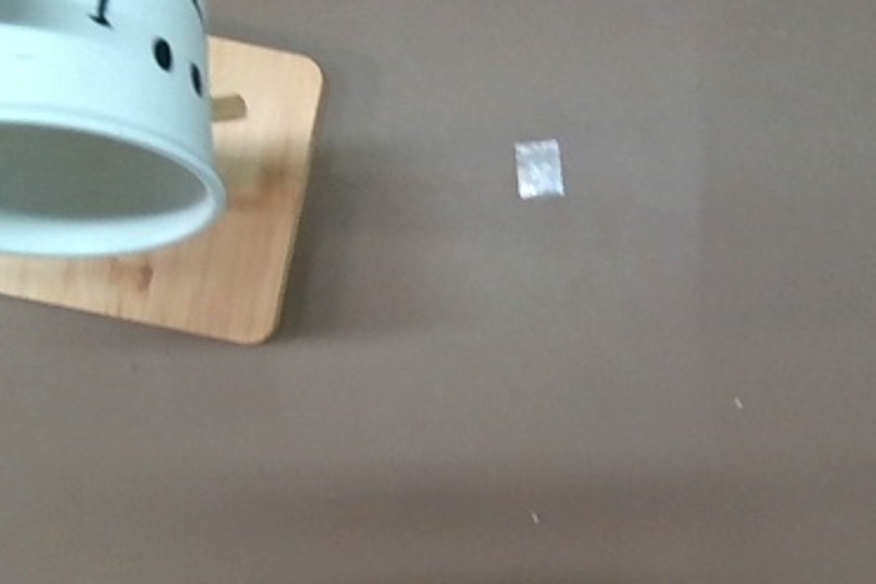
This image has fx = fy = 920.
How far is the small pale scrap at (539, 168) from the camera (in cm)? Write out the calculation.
True size: about 3.3 cm
Endpoints: (537, 139), (541, 198)
Apparent size = sqrt((541 - 537)^2 + (198 - 139)^2) = 59 px
Depth = focal length * true size / apparent size = 920 * 3.3 / 59 = 51.5 cm
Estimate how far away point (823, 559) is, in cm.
52.1
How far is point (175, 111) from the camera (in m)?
0.239
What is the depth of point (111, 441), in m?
0.508
